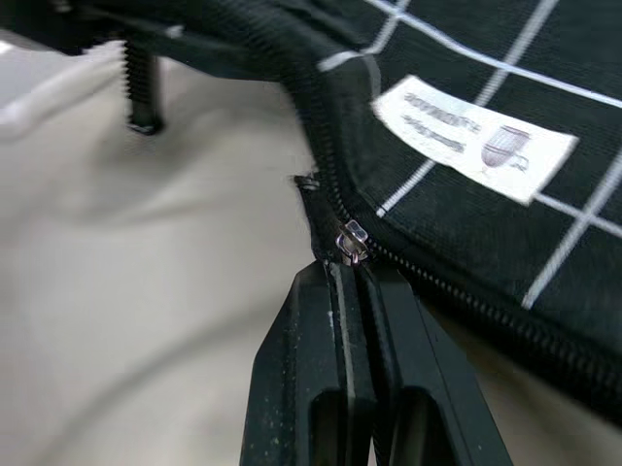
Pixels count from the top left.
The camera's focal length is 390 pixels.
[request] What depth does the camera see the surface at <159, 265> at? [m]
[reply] 0.131 m
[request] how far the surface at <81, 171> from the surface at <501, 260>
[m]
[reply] 0.170 m
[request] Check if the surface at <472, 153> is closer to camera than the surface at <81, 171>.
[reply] yes
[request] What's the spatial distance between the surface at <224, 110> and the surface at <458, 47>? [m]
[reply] 0.093 m
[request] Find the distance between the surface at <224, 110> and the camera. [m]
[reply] 0.162 m
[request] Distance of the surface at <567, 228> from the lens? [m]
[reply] 0.085 m
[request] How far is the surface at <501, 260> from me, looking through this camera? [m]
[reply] 0.084 m
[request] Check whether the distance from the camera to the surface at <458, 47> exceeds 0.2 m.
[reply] no
